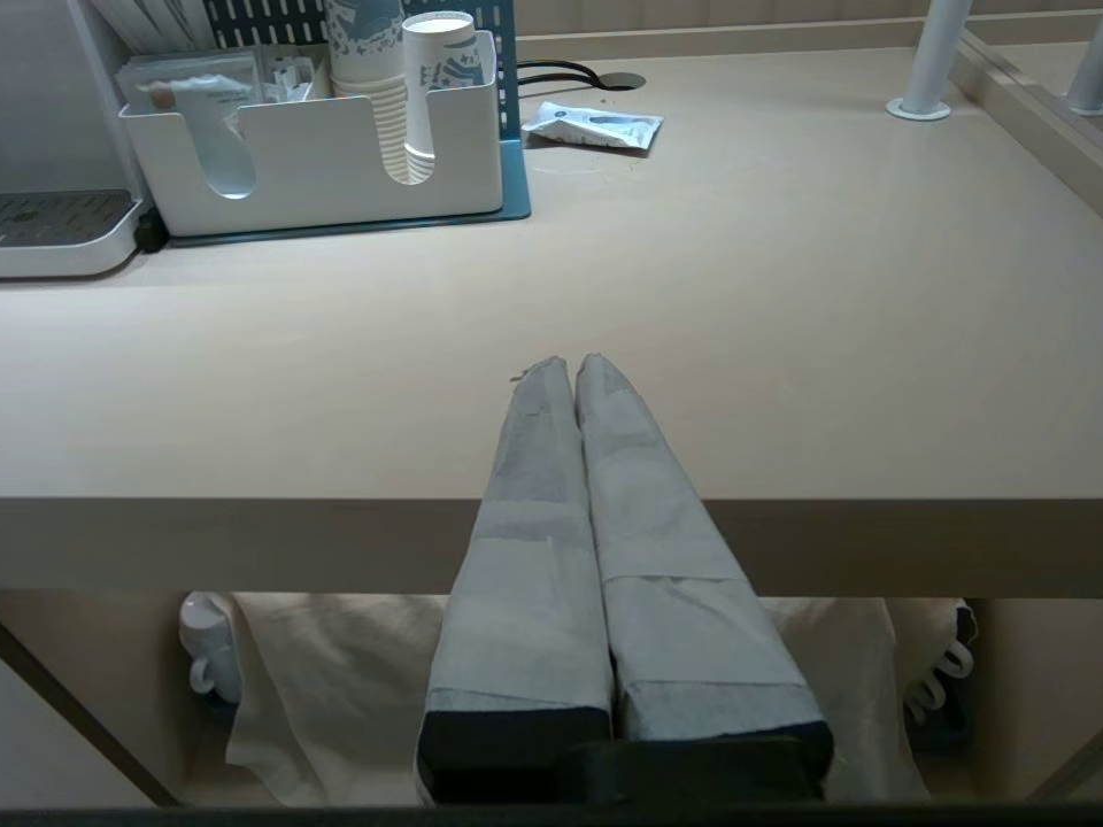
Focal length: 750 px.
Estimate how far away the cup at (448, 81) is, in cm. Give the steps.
Real span ≈ 5.9 cm
Endpoints: (407, 83), (486, 80)
Span in pixels = √((486 - 407)² + (83 - 80)²) = 79 px
Depth = focal length × real span / span in pixels = 750 × 5.9 / 79 = 56.0 cm
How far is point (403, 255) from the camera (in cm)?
58.9
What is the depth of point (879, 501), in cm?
38.2
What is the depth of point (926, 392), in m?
0.436
